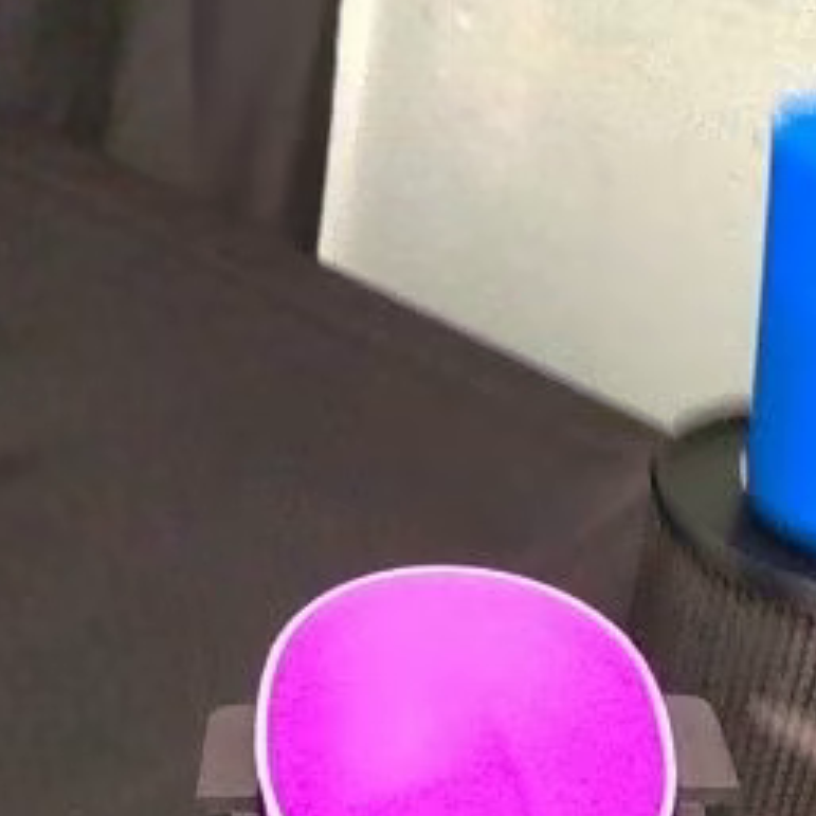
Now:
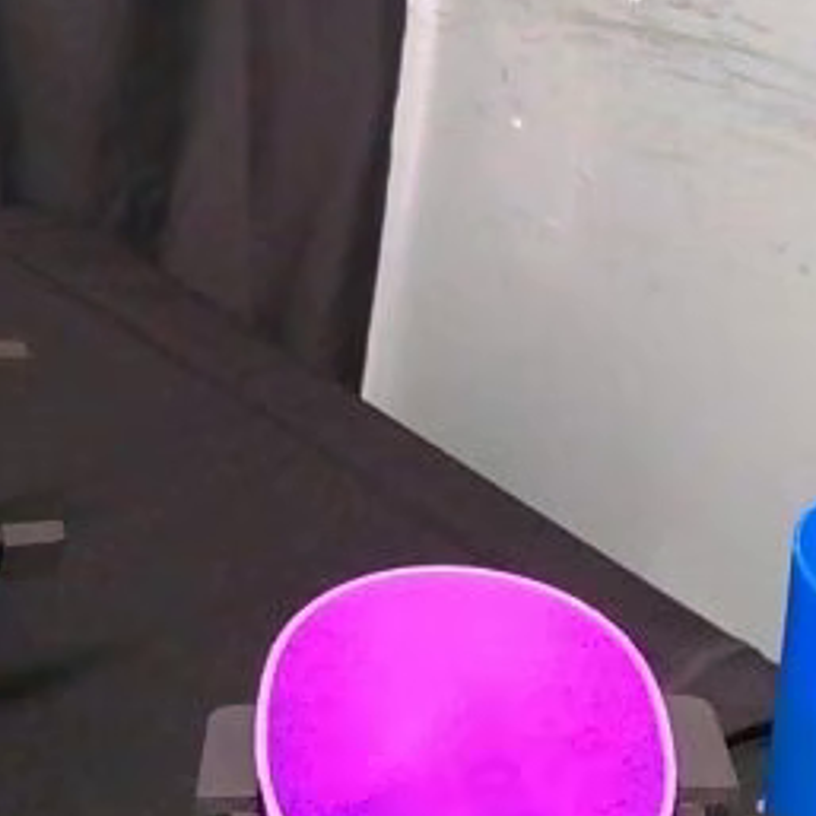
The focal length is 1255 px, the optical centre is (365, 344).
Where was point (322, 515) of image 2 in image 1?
[270, 347]
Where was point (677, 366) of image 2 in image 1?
[630, 257]
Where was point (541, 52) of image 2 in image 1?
out of view
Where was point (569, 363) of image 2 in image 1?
[521, 265]
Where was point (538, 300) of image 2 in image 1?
[488, 202]
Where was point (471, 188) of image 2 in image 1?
[418, 93]
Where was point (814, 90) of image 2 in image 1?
out of view
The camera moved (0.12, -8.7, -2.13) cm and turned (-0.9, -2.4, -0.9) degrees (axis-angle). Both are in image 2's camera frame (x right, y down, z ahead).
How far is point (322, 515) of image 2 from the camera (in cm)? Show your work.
In image 1: (270, 347)
Lens distortion: small
Corrected for the turn = (270, 347) rotated by (0.9, 2.4, 0.9) degrees = (323, 326)
Parallax in y = 326 - 515 = -189 px
Pixels from centre = 326 - 344 = -18 px
Depth = (focal length · move down - pixels from centre · move ahead) / parallax = (1255 · (-8.7) - (-18) · (-2.13)) / (-189) = (-10918.5 - 38.34) / (-189) = -10956.84 / (-189) = 58.0 cm
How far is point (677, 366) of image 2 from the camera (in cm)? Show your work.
In image 1: (630, 257)
Lens distortion: small
Corrected for the turn = (630, 257) rotated by (0.9, 2.4, 0.9) degrees = (687, 241)
Parallax in y = 241 - 366 = -125 px
Pixels from centre = 241 - 344 = -103 px
Depth = (focal length · move down - pixels from centre · move ahead) / parallax = (1255 · (-8.7) - (-103) · (-2.13)) / (-125) = (-10918.5 - 219.39) / (-125) = -11137.89 / (-125) = 89.1 cm
